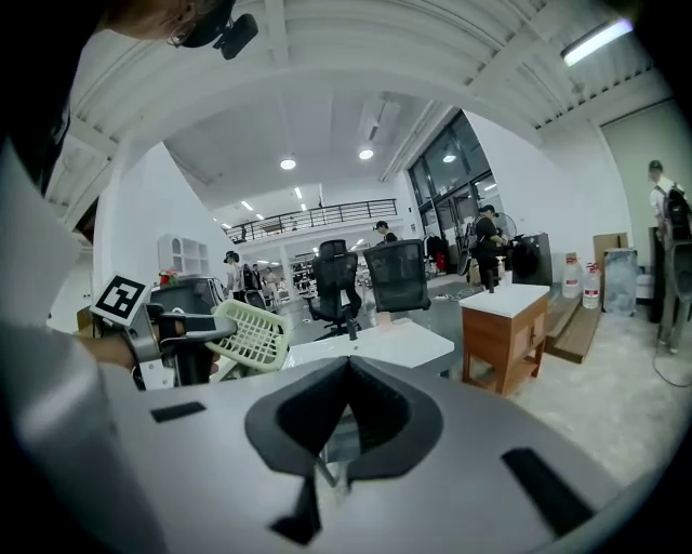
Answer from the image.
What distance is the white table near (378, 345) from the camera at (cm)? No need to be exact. About 72 centimetres.
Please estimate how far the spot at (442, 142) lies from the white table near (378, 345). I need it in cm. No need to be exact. About 611 centimetres.
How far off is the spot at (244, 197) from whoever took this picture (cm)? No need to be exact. About 583 centimetres.
